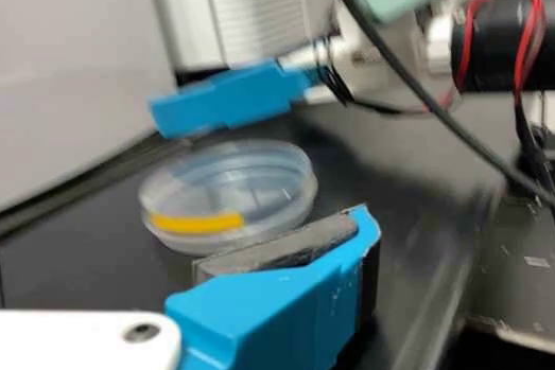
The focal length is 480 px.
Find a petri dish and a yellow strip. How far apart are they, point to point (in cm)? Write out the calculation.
Petri dish: pixel (224, 174), depth ≈ 28.0 cm
Yellow strip: pixel (231, 221), depth ≈ 22.2 cm
Offset in the image plane ≈ 2.4 cm
Depth offset = 28.0 - 22.2 = 5.8 cm
Total distance = √(offset in the image plane² + depth offset²) = √(2.4² + 5.8²) = 6.3 cm
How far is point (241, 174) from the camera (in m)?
0.279
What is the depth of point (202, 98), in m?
0.328
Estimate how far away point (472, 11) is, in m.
0.243
